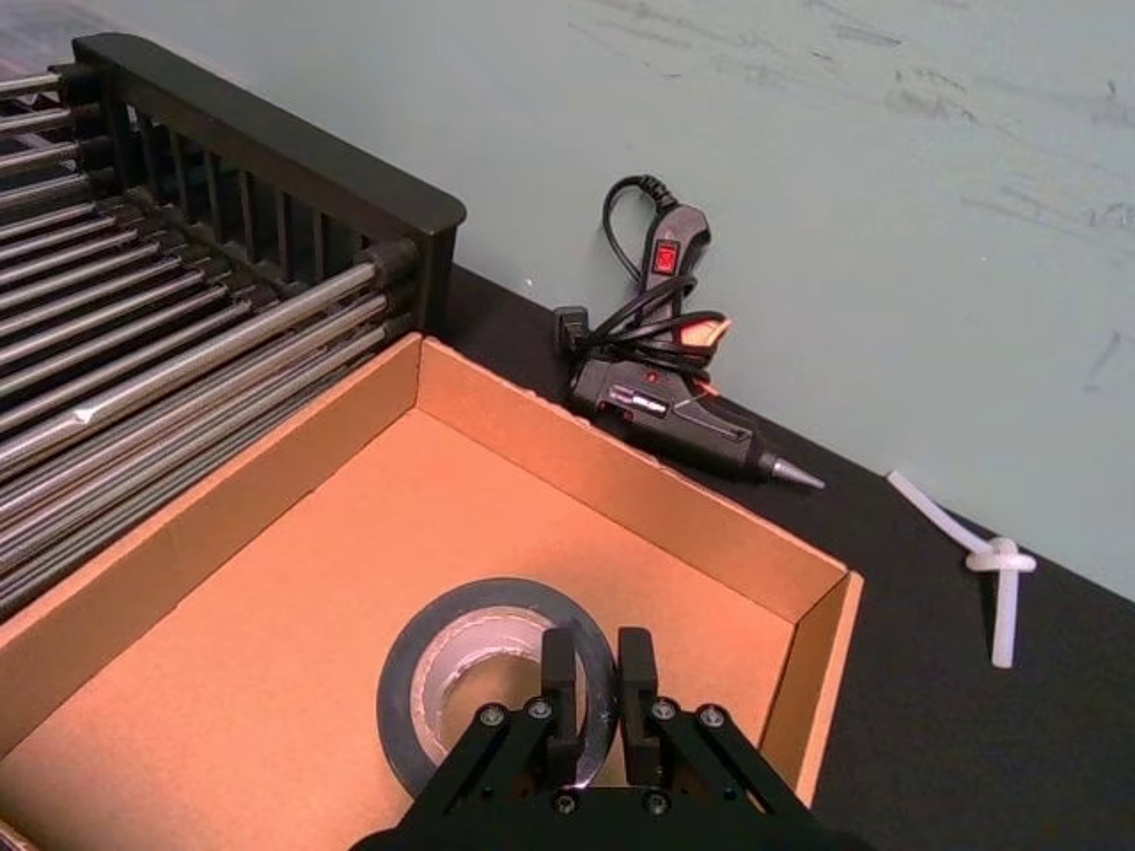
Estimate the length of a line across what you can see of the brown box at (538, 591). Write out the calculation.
True size ≈ 24.8 cm
Edges: (47, 595), (859, 589)
Size in pixels = √((859 − 47)² + (595 − 589)²) = 812 px
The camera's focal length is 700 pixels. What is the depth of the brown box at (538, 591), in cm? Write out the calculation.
Distance from the camera = focal length × true size ÷ size in pixels = 700 × 24.8 ÷ 812 = 21.4 cm
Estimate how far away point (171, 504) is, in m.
0.21
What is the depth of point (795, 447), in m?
0.36
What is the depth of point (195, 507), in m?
0.21
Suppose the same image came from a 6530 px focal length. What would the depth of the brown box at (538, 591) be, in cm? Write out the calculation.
Distance from the camera = focal length × true size ÷ size in pixels = 6530 × 24.8 ÷ 812 = 199.4 cm
